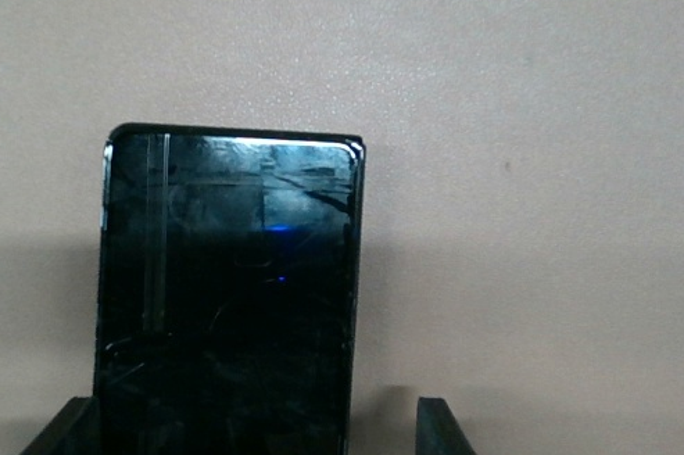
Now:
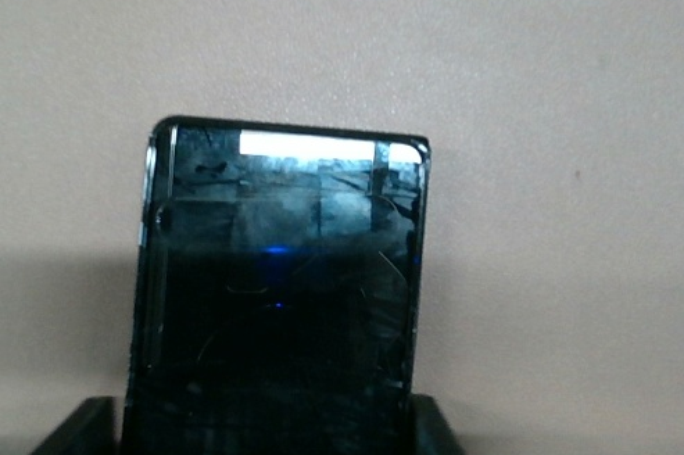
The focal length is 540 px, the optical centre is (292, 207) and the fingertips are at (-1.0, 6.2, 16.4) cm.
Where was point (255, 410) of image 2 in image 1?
[210, 390]
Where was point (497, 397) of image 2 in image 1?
[436, 372]
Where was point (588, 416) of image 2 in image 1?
[522, 388]
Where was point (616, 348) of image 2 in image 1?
[546, 325]
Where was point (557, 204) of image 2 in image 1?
[488, 194]
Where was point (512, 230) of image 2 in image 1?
[447, 219]
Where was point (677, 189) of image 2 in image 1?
[601, 177]
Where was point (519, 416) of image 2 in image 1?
[458, 389]
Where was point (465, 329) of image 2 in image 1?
[405, 311]
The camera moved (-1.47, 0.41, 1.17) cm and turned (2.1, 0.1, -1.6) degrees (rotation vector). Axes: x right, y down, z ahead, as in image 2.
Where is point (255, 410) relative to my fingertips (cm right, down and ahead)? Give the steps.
Match in image 1: (210, 390)
Lens distortion: small
Without the rotation = (210, 390) rotated by (-2.1, -0.1, 1.6) degrees = (203, 410)
Disparity in x = 203 - 255 = -52 px
Pixels from centre = 203 - 292 = -89 px
Depth = (focal length * move right - pixels from centre * move ahead) / disparity = (540 * (-1.47) - (-89) * 1.17) / (-52) = (-793.8 - (-104.13)) / (-52) = -689.67 / (-52) = 13.3 cm
Right of the camera = (x - centre x) * depth / focal length = (255 - 292) * 13.3 / 540 = -0.9 cm
Down from the camera = (y - centre y) * depth / focal length = (410 - 207) * 13.3 / 540 = 5.0 cm
From the fingertips = (right, down, depth) - fingertips = (-0.9, 5.0, 13.3) - (-1.0, 6.2, 16.4) = (0.1, -1.2, -3.1) cm
Between the fingers? maybe
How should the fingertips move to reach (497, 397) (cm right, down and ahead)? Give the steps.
Match in image 1: (436, 372)
Lens distortion: small
Without the rotation = (436, 372) rotated by (-2.1, -0.1, 1.6) degrees = (432, 398)
Disparity in x = 432 - 497 = -65 px
Pixels from centre = 432 - 292 = 140 px
Depth = (focal length * move right - pixels from centre * move ahead) / disparity = (540 * (-1.47) - 140 * 1.17) / (-65) = (-793.8 - 163.8) / (-65) = -957.6 / (-65) = 14.7 cm
Right of the camera = (x - centre x) * depth / focal length = (497 - 292) * 14.7 / 540 = 5.6 cm
Down from the camera = (y - centre y) * depth / focal length = (397 - 207) * 14.7 / 540 = 5.2 cm
From the fingertips = (right, down, depth) - fingertips = (5.6, 5.2, 14.7) - (-1.0, 6.2, 16.4) = (6.6, -1.0, -1.7) cm
Between the fingers? no
